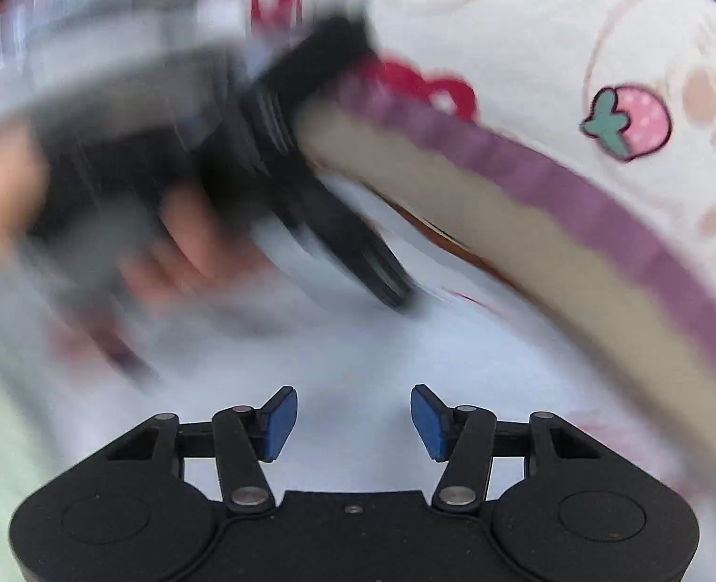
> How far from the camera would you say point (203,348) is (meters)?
0.218
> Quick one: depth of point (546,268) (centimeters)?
28.7
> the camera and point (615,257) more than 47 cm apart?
no
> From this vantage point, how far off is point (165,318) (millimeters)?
231
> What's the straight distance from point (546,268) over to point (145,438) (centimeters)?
31.6
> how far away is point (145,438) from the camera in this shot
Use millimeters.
73
